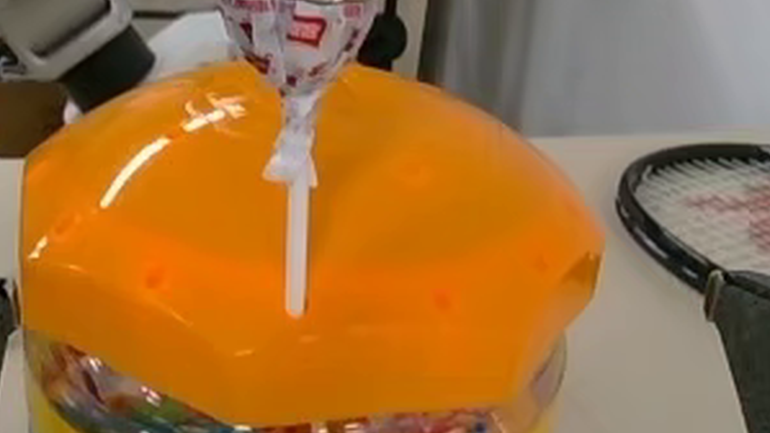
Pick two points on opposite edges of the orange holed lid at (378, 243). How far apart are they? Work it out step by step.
Real size ≈ 13.8 cm
Edges: (21, 243), (601, 243)
Size in the image = 601 - 21 = 580 px
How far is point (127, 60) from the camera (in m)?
0.48
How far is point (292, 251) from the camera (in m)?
0.20
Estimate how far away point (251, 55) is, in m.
0.18
